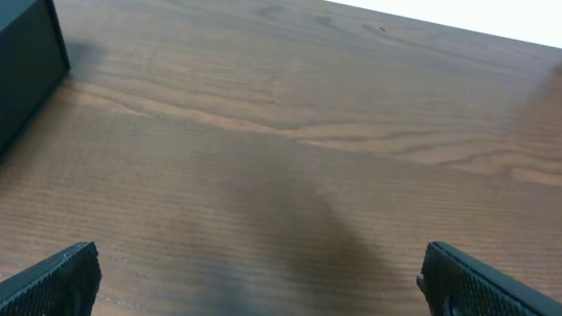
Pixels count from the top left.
The estimated distance from the surface at x=243, y=139 to the surface at x=340, y=298 is 6.1 inches.
The estimated distance from the surface at x=430, y=60 to the surface at x=535, y=192 is 9.0 inches.
The estimated distance from the surface at x=561, y=129 to the surface at x=284, y=238 is 15.8 inches.
Seen from the camera, the surface at x=535, y=192 lies at a depth of 13.8 inches.
Along the camera's viewing axis, the surface at x=284, y=238 is 10.1 inches out.
